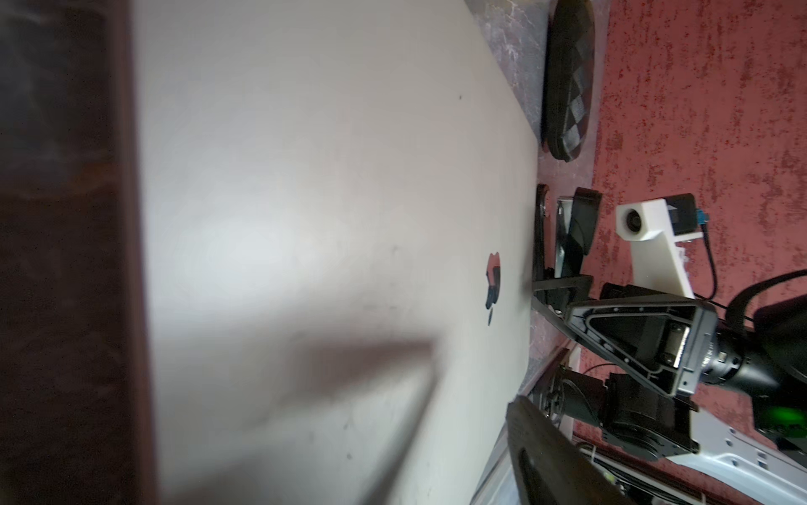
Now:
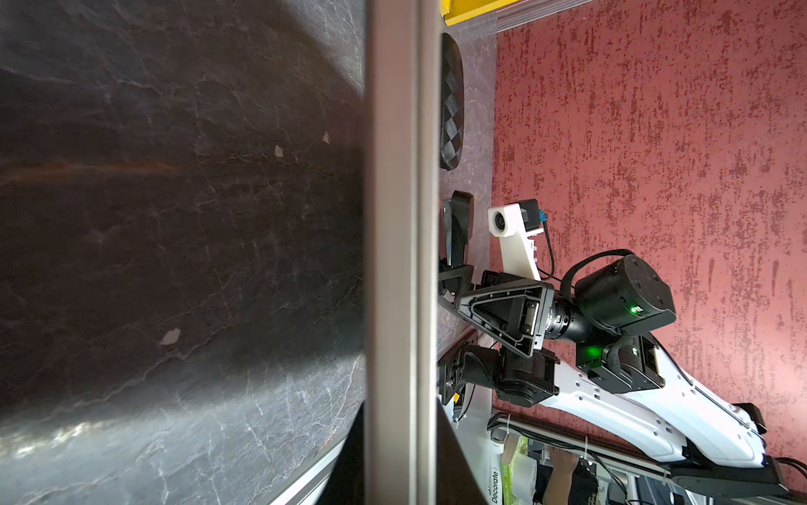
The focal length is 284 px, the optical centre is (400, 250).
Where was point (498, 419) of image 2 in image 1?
[581, 449]
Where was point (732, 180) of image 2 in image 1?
out of view
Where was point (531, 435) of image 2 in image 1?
[622, 476]
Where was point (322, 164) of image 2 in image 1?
hidden
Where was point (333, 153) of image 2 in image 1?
hidden
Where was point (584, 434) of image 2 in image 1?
[700, 490]
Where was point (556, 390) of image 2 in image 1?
[695, 447]
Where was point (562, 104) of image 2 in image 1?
[698, 77]
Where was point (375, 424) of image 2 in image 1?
moved
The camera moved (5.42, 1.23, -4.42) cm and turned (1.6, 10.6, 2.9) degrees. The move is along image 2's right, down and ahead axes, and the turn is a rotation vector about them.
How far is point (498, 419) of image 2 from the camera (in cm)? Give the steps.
Match in image 1: (581, 449)
Lens distortion: small, but non-square pixels can throw off triangulation
Depth: about 78.9 cm
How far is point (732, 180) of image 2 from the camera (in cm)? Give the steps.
Match in image 1: out of view, so can't triangulate
Depth: about 57.6 cm
